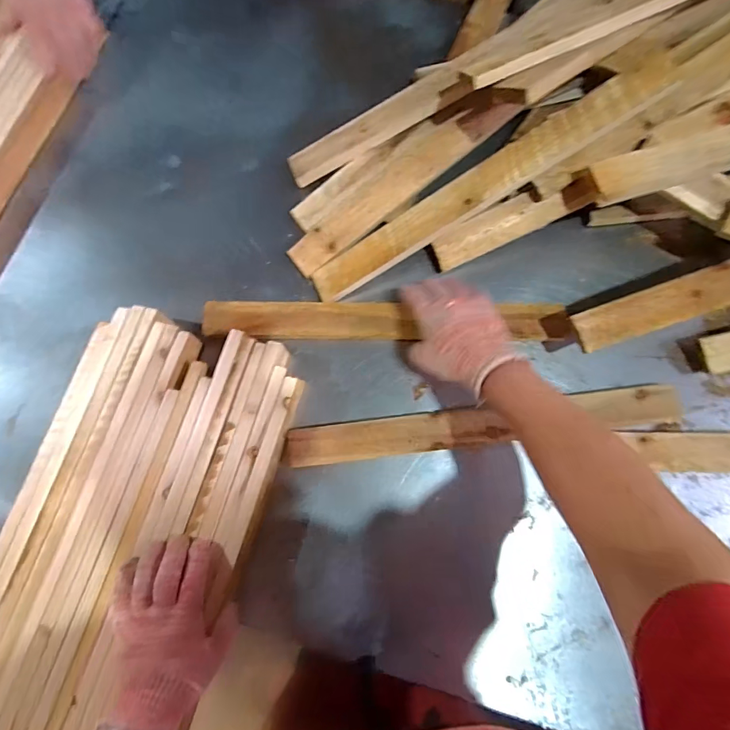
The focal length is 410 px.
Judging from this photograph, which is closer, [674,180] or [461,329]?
[461,329]

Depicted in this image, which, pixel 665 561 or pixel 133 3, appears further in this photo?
pixel 133 3

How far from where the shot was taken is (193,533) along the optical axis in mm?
472

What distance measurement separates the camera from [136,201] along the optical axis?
0.626 m

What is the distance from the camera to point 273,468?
0.506 m

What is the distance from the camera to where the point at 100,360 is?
521 millimetres

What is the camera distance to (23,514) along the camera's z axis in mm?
484

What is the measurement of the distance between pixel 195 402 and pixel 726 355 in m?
0.690

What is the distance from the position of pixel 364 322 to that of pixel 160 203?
37.6cm

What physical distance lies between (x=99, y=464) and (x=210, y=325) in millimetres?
217

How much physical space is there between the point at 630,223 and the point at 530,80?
0.918ft

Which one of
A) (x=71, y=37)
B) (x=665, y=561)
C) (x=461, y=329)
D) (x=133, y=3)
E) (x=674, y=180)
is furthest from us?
(x=133, y=3)

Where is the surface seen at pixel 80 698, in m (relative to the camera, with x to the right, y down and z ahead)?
(-0.309, 0.363, 0.444)

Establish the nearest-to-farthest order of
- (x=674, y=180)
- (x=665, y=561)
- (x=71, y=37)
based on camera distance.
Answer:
1. (x=665, y=561)
2. (x=674, y=180)
3. (x=71, y=37)

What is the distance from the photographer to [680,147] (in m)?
0.489

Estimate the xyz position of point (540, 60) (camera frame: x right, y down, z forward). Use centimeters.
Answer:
(20.1, -34.8, 46.7)

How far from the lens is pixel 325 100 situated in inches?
27.17

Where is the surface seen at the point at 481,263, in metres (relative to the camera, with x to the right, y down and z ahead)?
(0.170, -0.148, 0.594)

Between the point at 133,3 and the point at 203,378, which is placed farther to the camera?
the point at 133,3

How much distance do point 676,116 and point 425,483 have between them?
555 millimetres

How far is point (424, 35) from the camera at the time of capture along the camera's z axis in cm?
68.2

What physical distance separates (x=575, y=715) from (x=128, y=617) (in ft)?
1.680

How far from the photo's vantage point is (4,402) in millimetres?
570
